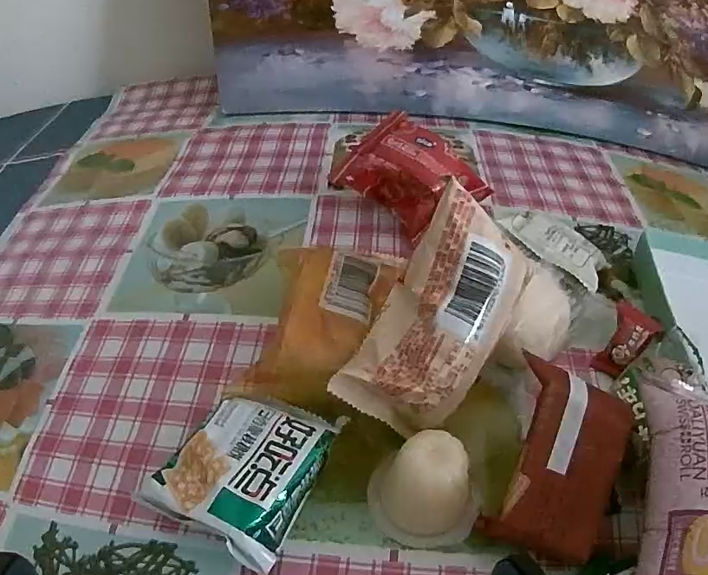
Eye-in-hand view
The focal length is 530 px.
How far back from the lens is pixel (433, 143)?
approx. 0.333m

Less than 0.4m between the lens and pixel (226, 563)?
yes

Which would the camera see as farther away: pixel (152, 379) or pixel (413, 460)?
pixel (152, 379)

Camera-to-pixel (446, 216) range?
approx. 0.204m

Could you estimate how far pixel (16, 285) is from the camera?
approx. 0.322m

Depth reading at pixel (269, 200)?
approx. 0.375m

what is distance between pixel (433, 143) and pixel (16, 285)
approx. 0.299m

